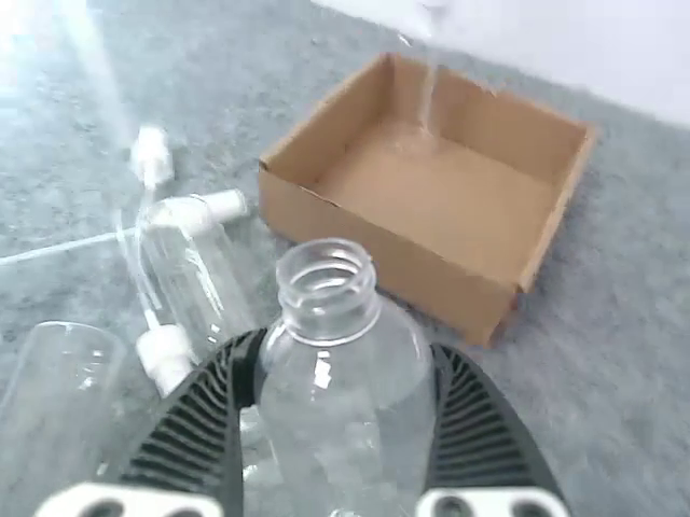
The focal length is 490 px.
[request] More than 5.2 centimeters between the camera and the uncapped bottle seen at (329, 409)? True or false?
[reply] True.
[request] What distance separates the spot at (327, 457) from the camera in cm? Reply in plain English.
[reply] Its depth is about 11.7 centimeters.
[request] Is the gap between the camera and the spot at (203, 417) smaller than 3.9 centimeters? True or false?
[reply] False.
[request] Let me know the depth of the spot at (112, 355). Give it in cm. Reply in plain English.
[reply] Roughly 26.2 centimeters from the viewpoint.
